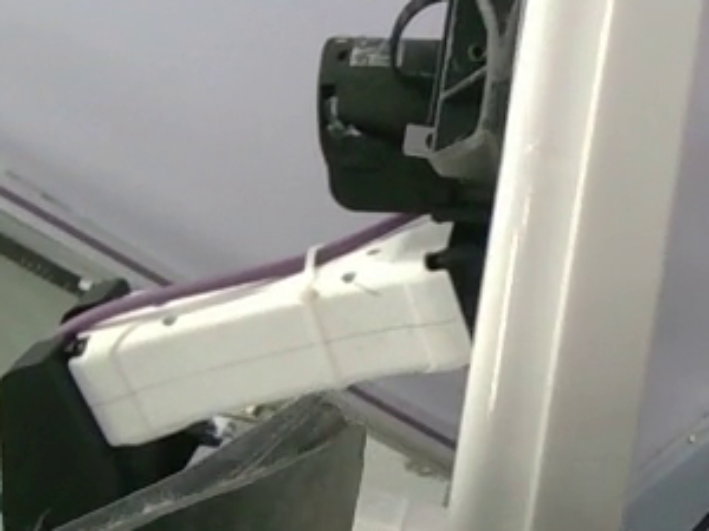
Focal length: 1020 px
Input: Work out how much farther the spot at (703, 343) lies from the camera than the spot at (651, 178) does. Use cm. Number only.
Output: 65.8
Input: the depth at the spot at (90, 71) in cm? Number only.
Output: 78.7
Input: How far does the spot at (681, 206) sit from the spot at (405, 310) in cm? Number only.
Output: 31.8
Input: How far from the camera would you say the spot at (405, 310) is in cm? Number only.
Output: 44.5
